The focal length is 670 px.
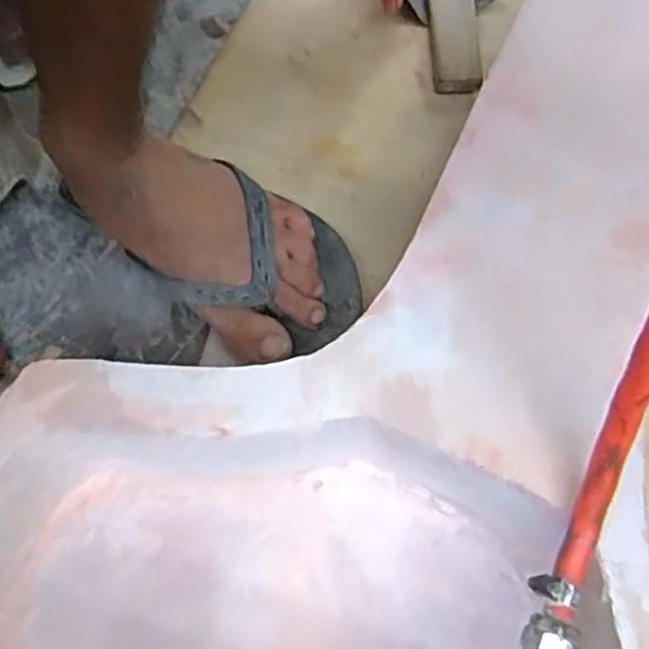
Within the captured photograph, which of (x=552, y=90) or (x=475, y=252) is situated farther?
(x=552, y=90)

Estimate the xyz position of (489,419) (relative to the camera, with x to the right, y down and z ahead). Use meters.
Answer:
(0.076, 0.044, 0.308)

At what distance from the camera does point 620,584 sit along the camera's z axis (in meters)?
0.273

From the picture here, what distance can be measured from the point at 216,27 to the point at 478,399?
0.512 meters

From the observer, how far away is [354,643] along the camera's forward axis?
0.340 m

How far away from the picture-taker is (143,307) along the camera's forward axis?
49.4 centimetres

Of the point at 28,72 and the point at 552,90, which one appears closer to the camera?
the point at 552,90

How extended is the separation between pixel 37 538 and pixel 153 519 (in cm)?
6.3

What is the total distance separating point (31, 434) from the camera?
0.316 m

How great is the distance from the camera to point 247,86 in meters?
0.587

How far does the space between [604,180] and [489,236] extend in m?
0.071

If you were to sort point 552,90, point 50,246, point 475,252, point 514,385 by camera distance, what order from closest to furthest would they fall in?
1. point 514,385
2. point 475,252
3. point 552,90
4. point 50,246

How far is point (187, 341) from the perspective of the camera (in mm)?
477

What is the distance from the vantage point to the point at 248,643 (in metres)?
0.343

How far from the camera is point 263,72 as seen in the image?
0.593 meters

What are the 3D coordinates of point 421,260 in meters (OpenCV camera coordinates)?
(0.050, -0.032, 0.349)

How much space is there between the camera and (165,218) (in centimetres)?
44.2

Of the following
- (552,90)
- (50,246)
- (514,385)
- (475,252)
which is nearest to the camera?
(514,385)

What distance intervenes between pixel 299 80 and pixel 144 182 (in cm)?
20.7

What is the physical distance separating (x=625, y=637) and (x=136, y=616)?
238 mm

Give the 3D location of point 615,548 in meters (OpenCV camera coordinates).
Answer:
(0.123, 0.095, 0.278)

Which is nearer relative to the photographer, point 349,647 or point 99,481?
point 349,647
